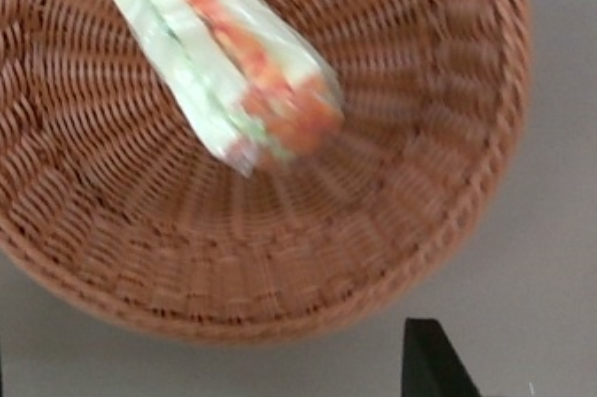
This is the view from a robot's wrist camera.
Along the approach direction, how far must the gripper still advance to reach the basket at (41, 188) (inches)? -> 8.3 in ahead.
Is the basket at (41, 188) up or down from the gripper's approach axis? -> It's down.
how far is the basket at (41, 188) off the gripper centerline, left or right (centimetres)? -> 10.5 cm to the left or so.
